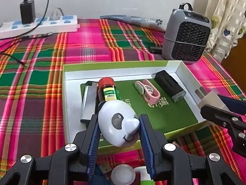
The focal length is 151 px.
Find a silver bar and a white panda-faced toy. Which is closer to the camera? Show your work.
Silver bar: pixel (87, 101), depth ~ 21.9 cm
White panda-faced toy: pixel (117, 125), depth ~ 10.7 cm
Comparison: 10.7 < 21.9
Closer: white panda-faced toy
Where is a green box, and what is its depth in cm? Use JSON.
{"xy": [70, 94], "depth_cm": 23.7}
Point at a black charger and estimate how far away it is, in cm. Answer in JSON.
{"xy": [27, 12], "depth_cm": 33.8}
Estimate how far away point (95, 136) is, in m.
0.091
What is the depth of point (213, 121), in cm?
14.2
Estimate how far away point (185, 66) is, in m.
0.292
